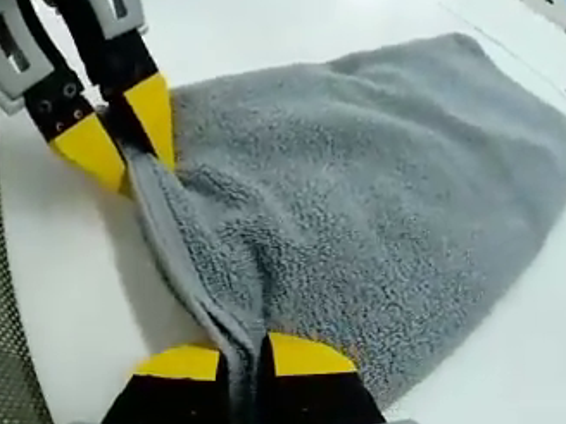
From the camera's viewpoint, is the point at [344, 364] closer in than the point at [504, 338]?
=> yes
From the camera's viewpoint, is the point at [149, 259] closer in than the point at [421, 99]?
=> yes
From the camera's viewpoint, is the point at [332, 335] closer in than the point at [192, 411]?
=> no
